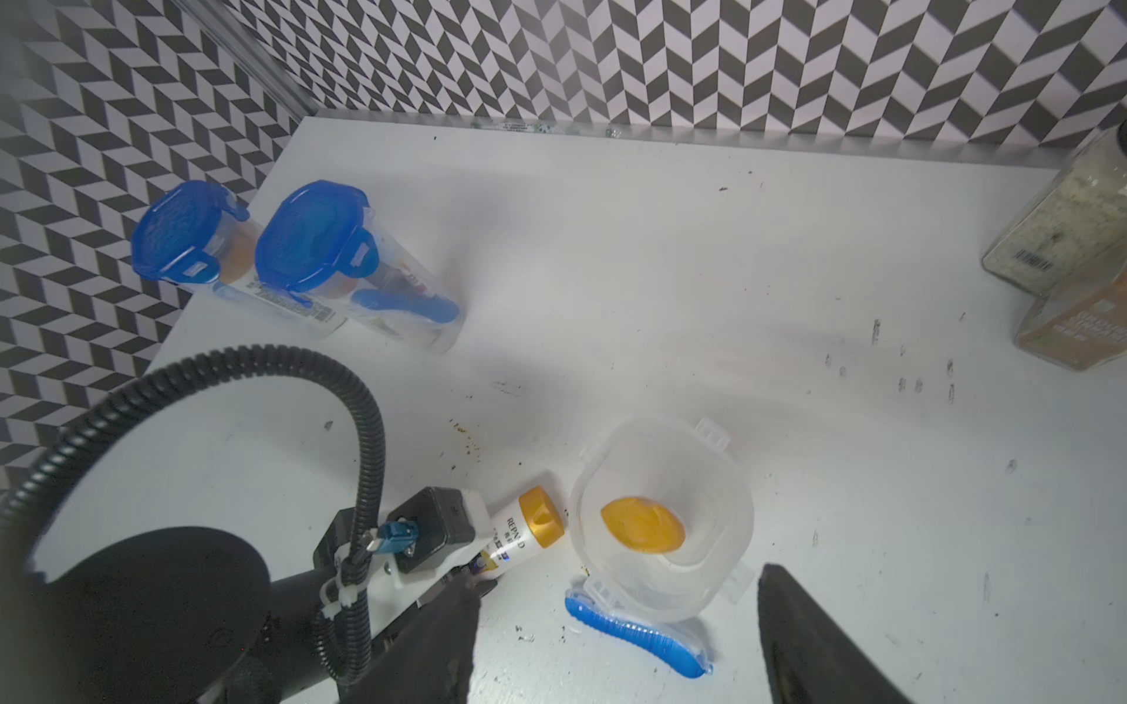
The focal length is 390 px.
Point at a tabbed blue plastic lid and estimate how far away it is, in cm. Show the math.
Location: (174, 233)
Edge pixels: (162, 278), (212, 184)
Apparent size = sqrt((212 - 162)^2 + (278 - 184)^2) = 106 px
Physical size: about 8.0 cm
Depth = focal length * physical size / apparent size = 390 * 8.0 / 106 = 29.4 cm
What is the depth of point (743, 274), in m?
0.35
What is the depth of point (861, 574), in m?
0.26
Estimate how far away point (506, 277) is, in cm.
41.2
